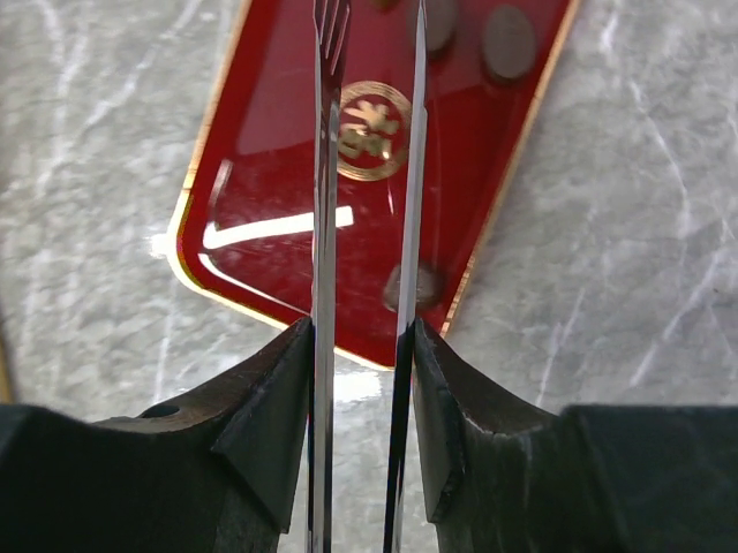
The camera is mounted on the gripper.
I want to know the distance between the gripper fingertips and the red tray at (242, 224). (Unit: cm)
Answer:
roughly 15.3 centimeters
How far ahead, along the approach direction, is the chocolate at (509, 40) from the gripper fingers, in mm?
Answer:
roughly 151 millimeters
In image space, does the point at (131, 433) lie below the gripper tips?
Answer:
yes
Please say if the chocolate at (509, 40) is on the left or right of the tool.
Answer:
right
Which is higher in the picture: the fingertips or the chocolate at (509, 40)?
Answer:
the chocolate at (509, 40)
